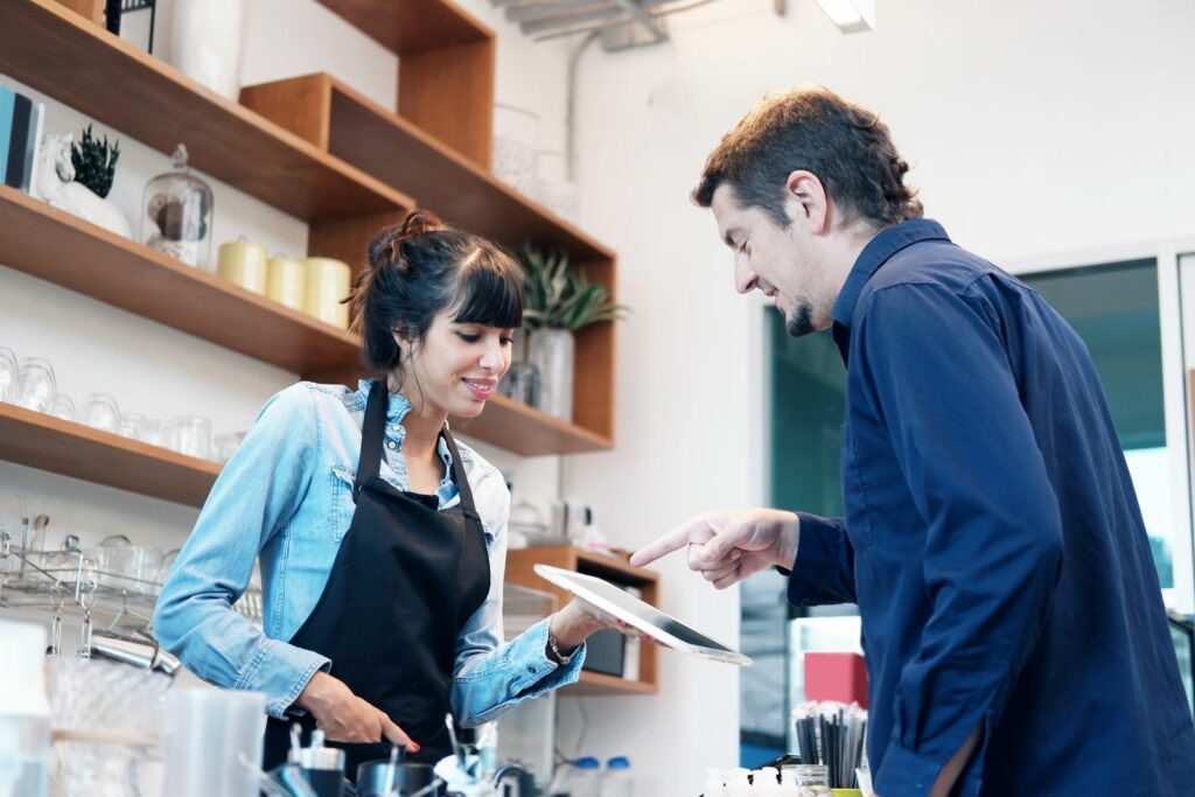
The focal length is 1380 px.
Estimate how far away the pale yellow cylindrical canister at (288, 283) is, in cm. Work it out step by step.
Edges: (285, 256), (285, 306)
True size ≈ 12.4 cm
Apparent size = 306 - 256 = 50 px
Distance = focal length × true size / apparent size = 1380 × 12.4 / 50 = 342.2 cm
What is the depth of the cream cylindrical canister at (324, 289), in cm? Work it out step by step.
Edges: (328, 258), (328, 324)
True size ≈ 16.8 cm
Apparent size = 324 - 258 = 66 px
Distance = focal length × true size / apparent size = 1380 × 16.8 / 66 = 351.3 cm
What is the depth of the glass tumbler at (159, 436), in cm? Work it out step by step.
Edges: (140, 434), (176, 434)
True size ≈ 7.8 cm
Apparent size = 176 - 140 = 36 px
Distance = focal length × true size / apparent size = 1380 × 7.8 / 36 = 299.0 cm
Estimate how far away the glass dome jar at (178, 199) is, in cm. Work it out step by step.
Edges: (184, 144), (175, 259)
True size ≈ 26.6 cm
Apparent size = √((184 - 175)² + (259 - 144)²) = 115 px
Distance = focal length × true size / apparent size = 1380 × 26.6 / 115 = 319.2 cm
